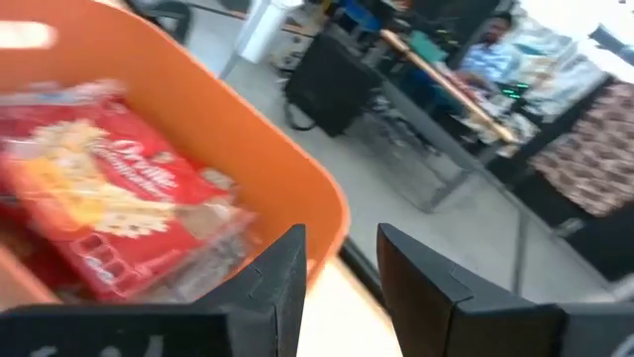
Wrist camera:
1. How far should the end effector advance along its axis to be level with the basket at (106, 45) in inches?
approx. 7.9 in
2. How much lateral travel brings the tool tip in line with the basket at (106, 45) in inches?
left 7.5 in
3. Which way is the popcorn bag at (126, 208), left or right of the gripper jaws?
left
4. Forward distance along the gripper's axis, fingertips to the popcorn bag at (126, 208) in inches?
approx. 3.6 in
